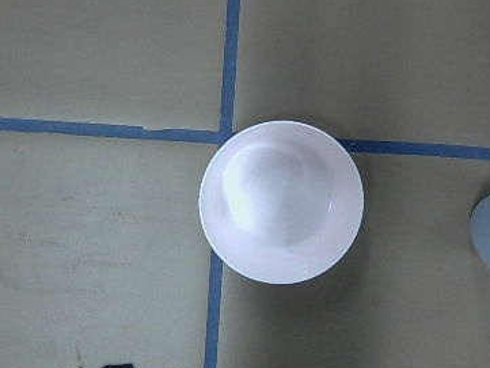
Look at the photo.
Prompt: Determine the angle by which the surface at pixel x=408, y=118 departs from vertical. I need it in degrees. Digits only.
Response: 90

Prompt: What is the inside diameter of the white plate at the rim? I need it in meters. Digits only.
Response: 0.113

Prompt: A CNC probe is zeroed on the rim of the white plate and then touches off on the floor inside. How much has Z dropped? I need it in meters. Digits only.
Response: 0.039

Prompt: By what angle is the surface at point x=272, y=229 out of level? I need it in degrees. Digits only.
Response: 1

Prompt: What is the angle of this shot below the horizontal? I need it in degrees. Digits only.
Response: 82

